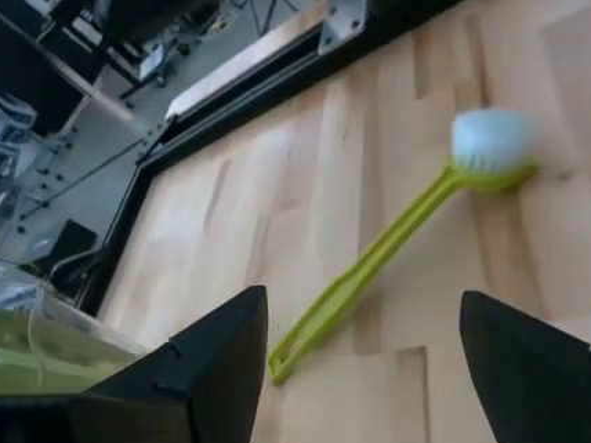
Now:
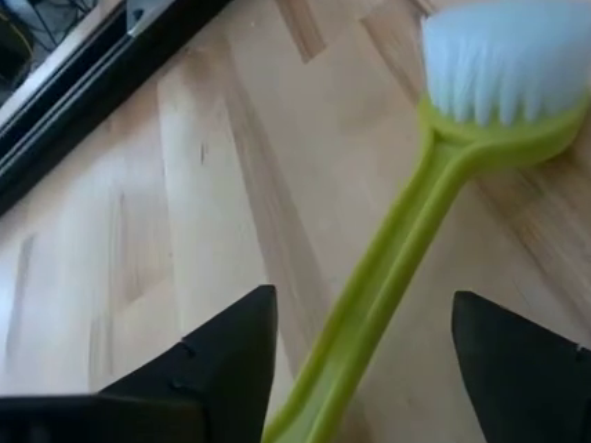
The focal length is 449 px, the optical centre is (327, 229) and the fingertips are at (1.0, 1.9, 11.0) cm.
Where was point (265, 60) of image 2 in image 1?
[395, 91]
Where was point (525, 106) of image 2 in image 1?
[485, 166]
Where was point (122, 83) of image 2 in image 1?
[306, 81]
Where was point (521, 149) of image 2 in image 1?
[480, 183]
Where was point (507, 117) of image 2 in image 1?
[476, 168]
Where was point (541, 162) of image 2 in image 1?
[497, 189]
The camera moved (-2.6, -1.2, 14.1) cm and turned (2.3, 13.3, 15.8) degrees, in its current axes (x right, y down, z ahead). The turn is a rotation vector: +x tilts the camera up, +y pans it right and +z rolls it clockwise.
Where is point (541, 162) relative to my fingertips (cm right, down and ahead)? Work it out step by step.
In image 1: (497, 189)
Lens distortion: small
Corrected for the turn = (497, 189) rotated by (-2.3, -13.3, -15.8) degrees = (373, 180)
Disparity in x = 373 − 541 = -168 px
Pixels from centre = 373 − 327 = 46 px
Depth = (focal length × move right − pixels from centre × move ahead) / disparity = (449 × (-2.6) − 46 × 14.1) / (-168) = (-1167.4 − 648.6) / (-168) = -1816 / (-168) = 10.8 cm
Right of the camera = (x − centre x) × depth / focal length = (541 − 327) × 10.8 / 449 = 5.1 cm
Down from the camera = (y − centre y) × depth / focal length = (162 − 229) × 10.8 / 449 = -1.6 cm
Offset = (right, down, depth) − fingertips = (5.1, -1.6, 10.8) − (1.0, 1.9, 11.0) = (4.1, -3.5, -0.2) cm
Between the fingers? no
